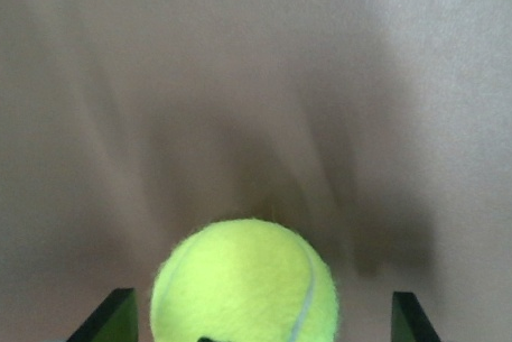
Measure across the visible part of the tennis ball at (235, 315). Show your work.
Physical size ≈ 6.3 cm
Edge pixels: (150, 315), (337, 315)
Size in pixels = 337 - 150 = 187 px
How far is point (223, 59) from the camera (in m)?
0.175
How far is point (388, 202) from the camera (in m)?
0.177
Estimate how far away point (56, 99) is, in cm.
18.9
